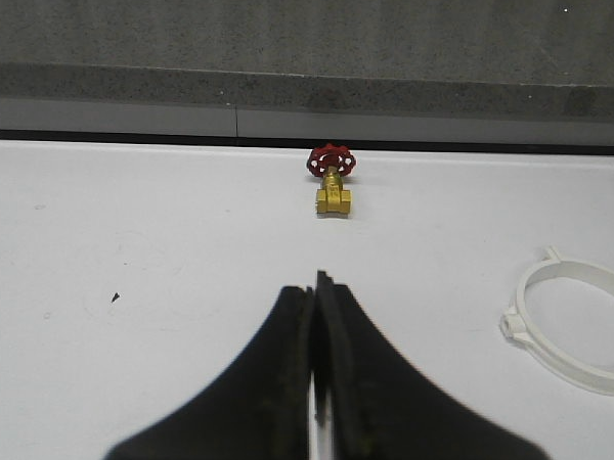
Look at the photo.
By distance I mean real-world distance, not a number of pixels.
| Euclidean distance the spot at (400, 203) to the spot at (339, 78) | 15 cm |
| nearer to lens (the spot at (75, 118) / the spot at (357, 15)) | The spot at (75, 118) |
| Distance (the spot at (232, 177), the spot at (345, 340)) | 47 cm |
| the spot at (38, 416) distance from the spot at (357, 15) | 58 cm |
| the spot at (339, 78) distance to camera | 53 cm |
